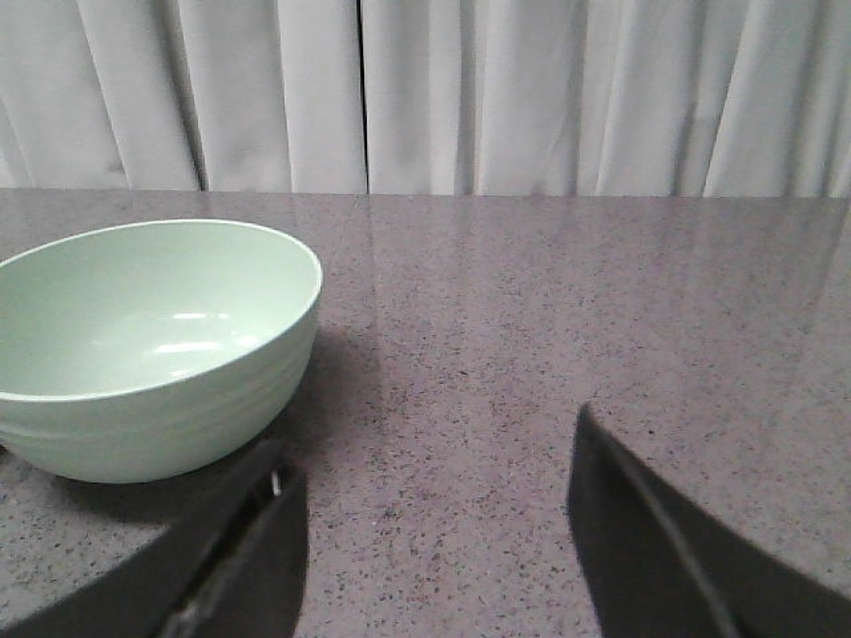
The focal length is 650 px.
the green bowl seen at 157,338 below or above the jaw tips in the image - above
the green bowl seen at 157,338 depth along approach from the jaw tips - 31.4 cm
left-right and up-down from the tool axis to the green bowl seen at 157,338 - left 18.6 cm, down 10.9 cm
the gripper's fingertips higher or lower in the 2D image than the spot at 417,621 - higher
